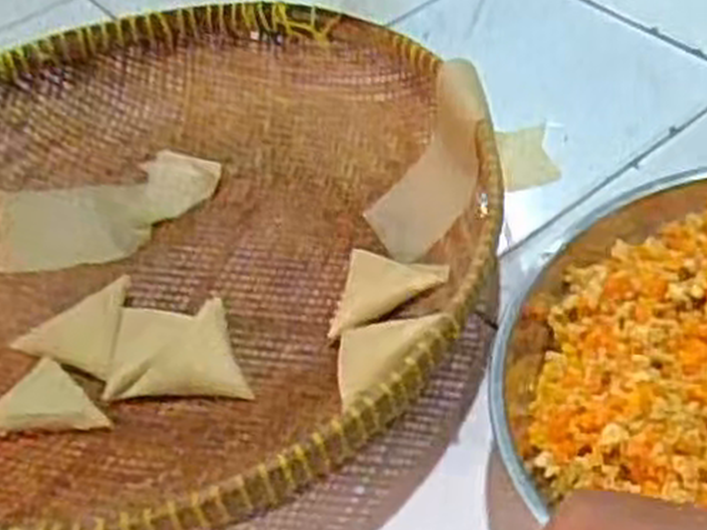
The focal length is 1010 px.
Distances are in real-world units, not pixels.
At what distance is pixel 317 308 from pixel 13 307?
209mm

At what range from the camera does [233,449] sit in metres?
0.612

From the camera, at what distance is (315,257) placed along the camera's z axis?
719 millimetres

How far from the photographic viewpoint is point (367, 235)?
0.720m

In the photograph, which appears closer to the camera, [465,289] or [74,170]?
[465,289]

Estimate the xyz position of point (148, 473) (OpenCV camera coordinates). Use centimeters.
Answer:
(-11.1, 11.7, 61.4)

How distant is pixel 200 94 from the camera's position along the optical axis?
822mm

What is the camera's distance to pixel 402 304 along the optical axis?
0.653 m

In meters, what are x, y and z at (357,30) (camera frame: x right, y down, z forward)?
(0.004, -0.171, 0.747)

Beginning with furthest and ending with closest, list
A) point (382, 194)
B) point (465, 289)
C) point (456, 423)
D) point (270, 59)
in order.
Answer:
point (270, 59) → point (382, 194) → point (456, 423) → point (465, 289)

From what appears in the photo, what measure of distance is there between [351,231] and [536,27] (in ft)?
0.878

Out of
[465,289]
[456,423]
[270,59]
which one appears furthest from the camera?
[270,59]

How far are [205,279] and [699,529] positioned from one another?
463mm

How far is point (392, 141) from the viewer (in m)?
0.764

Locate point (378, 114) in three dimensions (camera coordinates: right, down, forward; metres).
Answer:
(0.020, -0.113, 0.766)

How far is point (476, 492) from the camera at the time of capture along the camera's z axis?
0.566 meters

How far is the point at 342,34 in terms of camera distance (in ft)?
2.482

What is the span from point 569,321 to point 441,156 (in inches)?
7.61

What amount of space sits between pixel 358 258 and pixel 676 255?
0.218 metres

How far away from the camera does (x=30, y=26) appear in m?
1.052

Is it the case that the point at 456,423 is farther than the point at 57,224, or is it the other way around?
the point at 57,224

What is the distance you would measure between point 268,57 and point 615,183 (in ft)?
0.928
